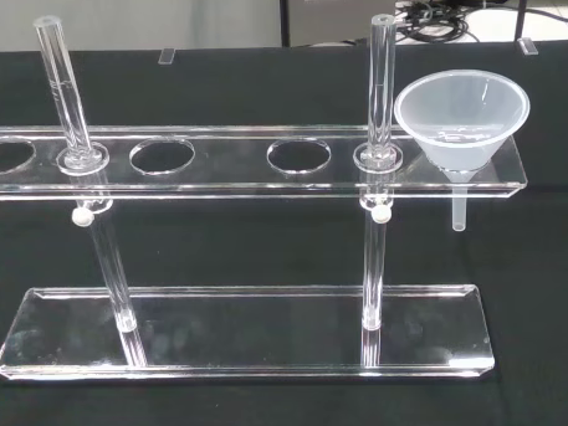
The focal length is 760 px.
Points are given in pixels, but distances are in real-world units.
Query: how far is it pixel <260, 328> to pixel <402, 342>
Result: 12.2 cm.
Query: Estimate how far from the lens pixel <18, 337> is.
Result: 66.1 cm.
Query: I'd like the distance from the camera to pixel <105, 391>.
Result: 61.4 cm.
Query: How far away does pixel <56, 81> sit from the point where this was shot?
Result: 50.7 cm.
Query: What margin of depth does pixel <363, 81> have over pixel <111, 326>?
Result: 31.6 cm.
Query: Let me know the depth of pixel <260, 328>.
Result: 65.5 cm.
